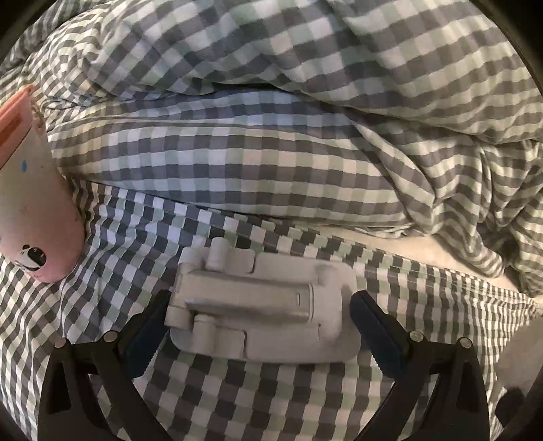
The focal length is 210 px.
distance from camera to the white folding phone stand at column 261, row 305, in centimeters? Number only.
9.5
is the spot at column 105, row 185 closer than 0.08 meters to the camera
nope
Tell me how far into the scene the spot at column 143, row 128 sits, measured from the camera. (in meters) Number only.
0.108
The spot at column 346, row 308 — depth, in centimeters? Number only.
10.6
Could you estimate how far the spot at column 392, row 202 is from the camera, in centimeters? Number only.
12.5
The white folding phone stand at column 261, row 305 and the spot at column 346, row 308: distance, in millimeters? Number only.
49
